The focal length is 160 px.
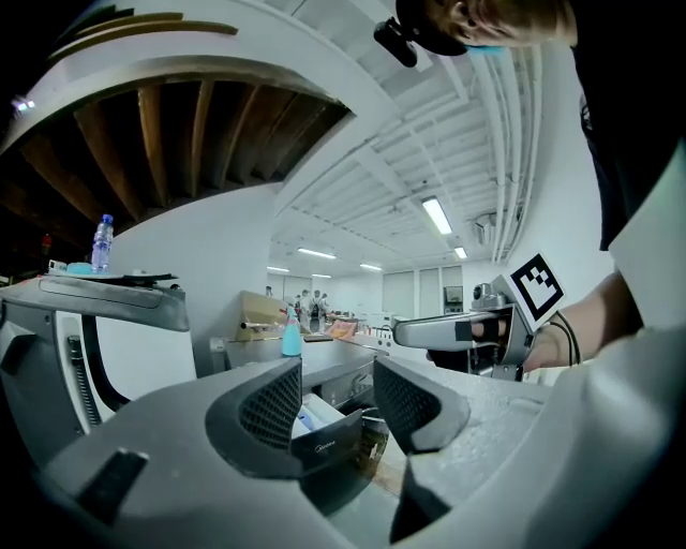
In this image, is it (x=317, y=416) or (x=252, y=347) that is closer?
(x=317, y=416)

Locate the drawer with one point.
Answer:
[323,432]

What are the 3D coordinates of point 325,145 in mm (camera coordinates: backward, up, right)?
(-1213, 1142, -144)

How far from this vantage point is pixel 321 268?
538.1 centimetres

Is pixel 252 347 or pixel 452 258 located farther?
pixel 452 258

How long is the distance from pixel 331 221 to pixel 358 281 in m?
2.880

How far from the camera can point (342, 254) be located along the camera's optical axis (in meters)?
5.103

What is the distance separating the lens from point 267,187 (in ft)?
5.980

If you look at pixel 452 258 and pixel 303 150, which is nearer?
pixel 303 150

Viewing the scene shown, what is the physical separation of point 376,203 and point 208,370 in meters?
3.177

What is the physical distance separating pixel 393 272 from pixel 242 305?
522.8cm

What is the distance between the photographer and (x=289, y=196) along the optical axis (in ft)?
6.617

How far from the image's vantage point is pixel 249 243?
1.679 meters

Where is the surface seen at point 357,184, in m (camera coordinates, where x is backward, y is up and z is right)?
(-2.130, 1.264, 0.229)

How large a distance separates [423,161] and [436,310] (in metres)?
4.655

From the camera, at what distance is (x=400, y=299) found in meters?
5.402

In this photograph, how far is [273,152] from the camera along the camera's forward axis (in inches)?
50.61

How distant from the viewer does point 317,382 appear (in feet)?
1.305
